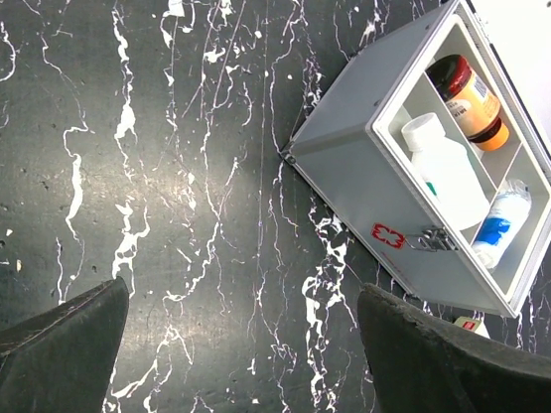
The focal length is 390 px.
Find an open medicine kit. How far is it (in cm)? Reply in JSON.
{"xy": [411, 208], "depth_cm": 32.0}
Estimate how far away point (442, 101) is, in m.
0.315
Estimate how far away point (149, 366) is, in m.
0.321
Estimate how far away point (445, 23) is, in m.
0.304
